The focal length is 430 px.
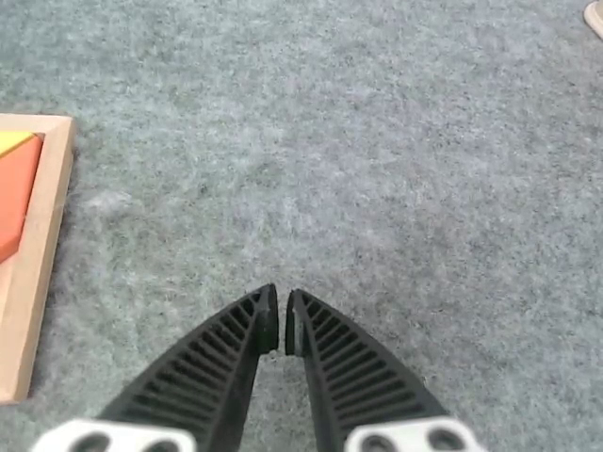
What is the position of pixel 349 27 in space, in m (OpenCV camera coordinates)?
(0.030, -0.111, 0.248)

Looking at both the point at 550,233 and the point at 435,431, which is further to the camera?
the point at 550,233

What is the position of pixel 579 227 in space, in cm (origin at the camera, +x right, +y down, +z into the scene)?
(13.7, 0.3, 20.8)

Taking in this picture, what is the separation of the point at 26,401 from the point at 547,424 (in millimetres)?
195

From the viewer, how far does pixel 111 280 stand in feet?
0.56

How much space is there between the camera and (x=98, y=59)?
21.5cm

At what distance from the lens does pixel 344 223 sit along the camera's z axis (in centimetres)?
19.4

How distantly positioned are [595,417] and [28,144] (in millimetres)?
259

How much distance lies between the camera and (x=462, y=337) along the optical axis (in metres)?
0.18

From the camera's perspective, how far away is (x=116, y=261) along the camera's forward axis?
0.17 metres

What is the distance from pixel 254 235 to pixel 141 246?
0.05 metres

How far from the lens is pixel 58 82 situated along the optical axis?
206mm

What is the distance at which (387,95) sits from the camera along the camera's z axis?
22.9 centimetres

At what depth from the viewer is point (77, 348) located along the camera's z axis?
15.9cm

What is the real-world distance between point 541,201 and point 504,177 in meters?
0.02

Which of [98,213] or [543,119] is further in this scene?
[543,119]

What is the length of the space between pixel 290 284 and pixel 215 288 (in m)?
0.03

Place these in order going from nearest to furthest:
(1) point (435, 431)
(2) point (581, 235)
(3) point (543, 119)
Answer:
(1) point (435, 431)
(2) point (581, 235)
(3) point (543, 119)

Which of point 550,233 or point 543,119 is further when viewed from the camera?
point 543,119

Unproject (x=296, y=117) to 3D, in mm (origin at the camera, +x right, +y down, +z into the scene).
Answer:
(0, -52, 216)

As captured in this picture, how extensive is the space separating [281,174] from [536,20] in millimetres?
203

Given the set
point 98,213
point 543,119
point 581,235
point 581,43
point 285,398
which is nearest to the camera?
point 285,398

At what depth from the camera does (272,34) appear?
238 mm
